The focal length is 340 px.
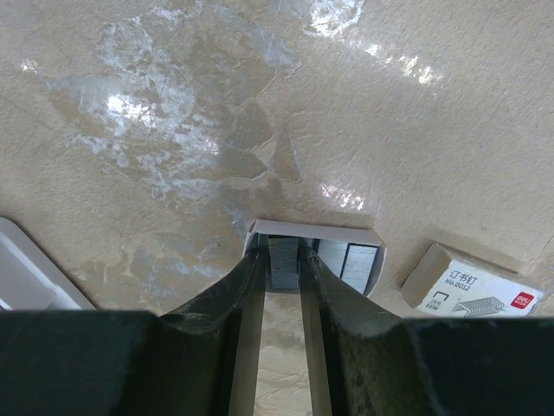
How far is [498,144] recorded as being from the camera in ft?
0.454

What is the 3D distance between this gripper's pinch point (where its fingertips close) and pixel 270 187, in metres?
0.030

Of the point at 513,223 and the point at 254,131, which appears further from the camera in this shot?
the point at 513,223

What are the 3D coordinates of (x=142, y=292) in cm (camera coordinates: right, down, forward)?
(-6.9, 3.9, 16.6)

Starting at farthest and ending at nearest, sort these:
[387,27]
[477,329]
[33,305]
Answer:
[33,305] → [387,27] → [477,329]

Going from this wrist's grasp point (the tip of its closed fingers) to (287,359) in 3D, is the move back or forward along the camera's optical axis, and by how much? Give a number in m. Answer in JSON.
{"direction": "forward", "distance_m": 0.042}

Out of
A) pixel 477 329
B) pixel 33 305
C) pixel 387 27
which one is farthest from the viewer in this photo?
pixel 33 305

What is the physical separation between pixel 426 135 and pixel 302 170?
5.1 centimetres

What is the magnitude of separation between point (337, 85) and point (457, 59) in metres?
0.045

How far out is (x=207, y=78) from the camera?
0.122m

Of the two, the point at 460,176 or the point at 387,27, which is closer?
the point at 387,27

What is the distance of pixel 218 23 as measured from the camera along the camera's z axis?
114 millimetres

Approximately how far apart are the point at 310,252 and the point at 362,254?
27 millimetres

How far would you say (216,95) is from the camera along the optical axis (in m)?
0.125

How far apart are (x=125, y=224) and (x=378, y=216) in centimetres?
11.1

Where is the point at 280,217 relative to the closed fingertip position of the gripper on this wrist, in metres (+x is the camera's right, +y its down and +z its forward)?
(0.000, -0.016, 0.000)

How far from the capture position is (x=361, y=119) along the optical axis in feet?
0.431

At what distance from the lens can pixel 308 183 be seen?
0.468 ft

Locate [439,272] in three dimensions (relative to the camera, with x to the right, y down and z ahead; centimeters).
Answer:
(6.8, 2.6, 14.8)

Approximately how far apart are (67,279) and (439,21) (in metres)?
0.188

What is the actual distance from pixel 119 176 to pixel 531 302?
0.192 m

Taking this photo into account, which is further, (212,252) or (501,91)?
(212,252)

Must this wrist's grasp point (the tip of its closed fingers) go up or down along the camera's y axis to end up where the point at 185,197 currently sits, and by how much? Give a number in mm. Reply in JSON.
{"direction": "up", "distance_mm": 25}

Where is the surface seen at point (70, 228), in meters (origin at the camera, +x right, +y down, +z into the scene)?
(-0.093, 0.007, 0.148)

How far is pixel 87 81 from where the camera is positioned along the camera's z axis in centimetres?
12.1

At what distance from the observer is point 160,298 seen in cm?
16.8

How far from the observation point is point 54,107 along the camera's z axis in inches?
4.90
